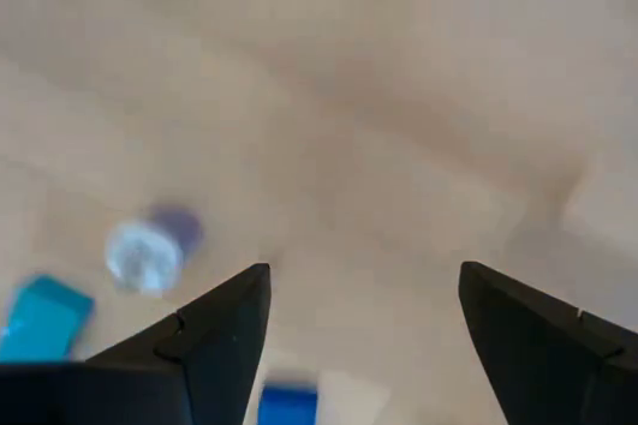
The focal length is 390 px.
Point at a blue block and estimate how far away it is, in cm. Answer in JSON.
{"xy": [51, 311], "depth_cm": 21.6}
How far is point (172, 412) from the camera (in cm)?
5.5
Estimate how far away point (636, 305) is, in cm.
21.5
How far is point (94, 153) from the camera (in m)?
0.198
